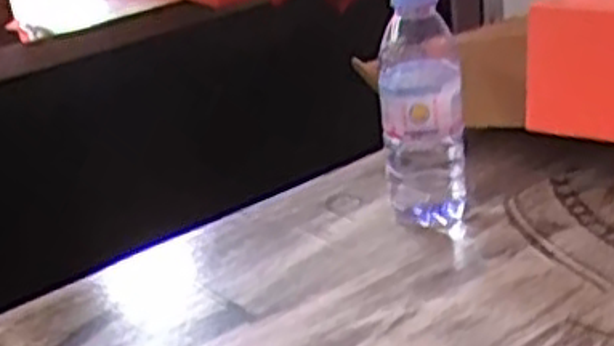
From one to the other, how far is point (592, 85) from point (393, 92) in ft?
0.617

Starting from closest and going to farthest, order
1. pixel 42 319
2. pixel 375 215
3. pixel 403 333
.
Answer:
pixel 403 333 < pixel 42 319 < pixel 375 215

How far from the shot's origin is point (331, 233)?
723 mm

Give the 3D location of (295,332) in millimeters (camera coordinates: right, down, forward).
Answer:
(-7, 101, 611)

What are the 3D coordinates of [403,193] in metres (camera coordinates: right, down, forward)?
(0.070, 0.015, 0.703)

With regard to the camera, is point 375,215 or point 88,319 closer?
point 88,319

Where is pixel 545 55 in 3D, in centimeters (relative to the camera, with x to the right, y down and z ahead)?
(12.8, -6.4, 51.3)

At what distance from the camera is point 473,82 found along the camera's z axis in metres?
0.723

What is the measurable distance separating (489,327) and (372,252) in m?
0.130

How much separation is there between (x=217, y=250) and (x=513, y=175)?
253 millimetres

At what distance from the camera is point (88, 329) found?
63.4 centimetres

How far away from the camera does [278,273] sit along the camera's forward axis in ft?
2.245

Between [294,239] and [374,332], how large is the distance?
0.470ft

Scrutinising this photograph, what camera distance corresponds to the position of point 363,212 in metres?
0.750

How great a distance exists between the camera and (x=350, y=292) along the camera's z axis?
0.643 metres

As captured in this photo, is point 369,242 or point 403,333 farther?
point 369,242

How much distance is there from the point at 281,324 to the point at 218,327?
0.041 m

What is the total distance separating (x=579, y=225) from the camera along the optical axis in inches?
26.97

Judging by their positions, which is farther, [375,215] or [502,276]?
[375,215]

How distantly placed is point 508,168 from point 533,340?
9.59 inches

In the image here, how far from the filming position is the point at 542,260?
0.649 metres

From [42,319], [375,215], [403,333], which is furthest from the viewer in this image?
[375,215]

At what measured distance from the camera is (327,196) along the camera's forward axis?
788 millimetres
